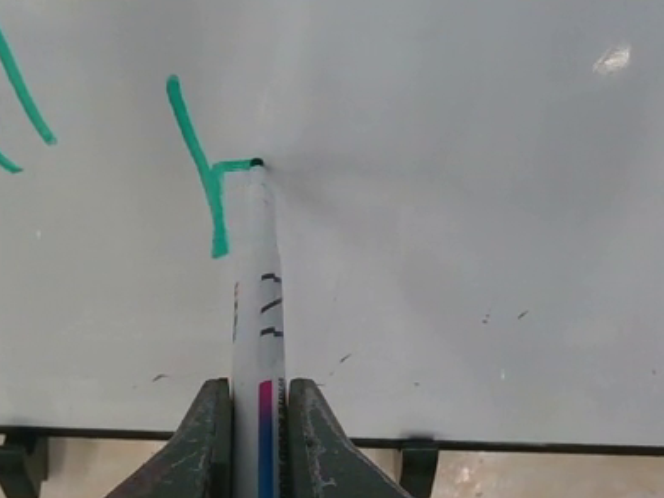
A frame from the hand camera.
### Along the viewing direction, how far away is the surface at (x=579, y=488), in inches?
Approximately 11.8 inches

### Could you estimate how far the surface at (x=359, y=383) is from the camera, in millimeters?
Approximately 248 millimeters

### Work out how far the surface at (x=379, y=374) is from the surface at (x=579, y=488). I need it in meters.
Approximately 0.116 meters

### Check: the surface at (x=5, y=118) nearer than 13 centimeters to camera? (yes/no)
No

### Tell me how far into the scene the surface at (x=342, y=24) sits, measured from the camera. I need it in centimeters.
Approximately 16.1 centimeters

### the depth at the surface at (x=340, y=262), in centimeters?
Approximately 21.0 centimeters

